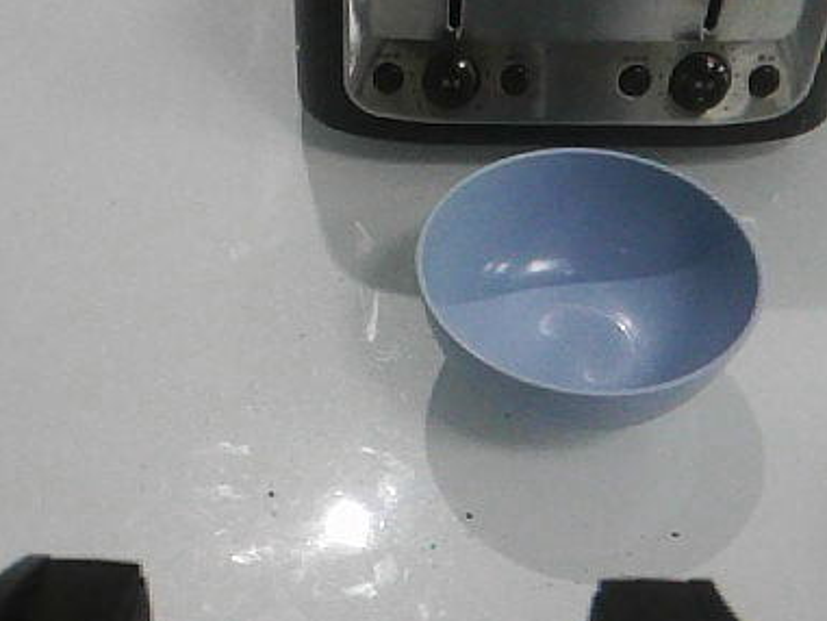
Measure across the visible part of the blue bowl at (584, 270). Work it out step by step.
Physical span ≈ 13.4 cm
Opposite edges: (423, 232), (754, 313)
Span in pixels = √((754 - 423)² + (313 - 232)²) = 341 px
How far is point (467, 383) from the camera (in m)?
0.46
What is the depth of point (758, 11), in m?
0.48
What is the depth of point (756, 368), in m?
0.46
